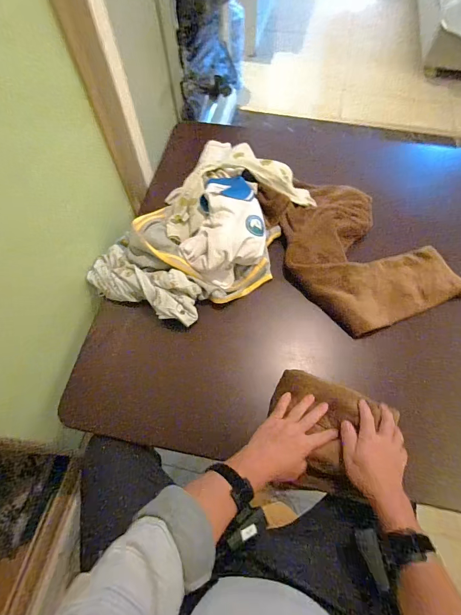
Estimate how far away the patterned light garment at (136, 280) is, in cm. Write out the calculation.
Edge pixels: (95, 260), (198, 315)
Real size ≈ 26.7 cm
Apparent size = sqrt((198 - 95)^2 + (315 - 260)^2) = 117 px
Focal length ≈ 330 px
Depth = focal length * real size / apparent size = 330 * 26.7 / 117 = 75.3 cm
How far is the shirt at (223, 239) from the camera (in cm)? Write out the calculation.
Edge pixels: (224, 177), (225, 290)
Real size ≈ 26.6 cm
Apparent size = sqrt((225 - 224)^2 + (290 - 177)^2) = 113 px
Depth = focal length * real size / apparent size = 330 * 26.6 / 113 = 77.7 cm
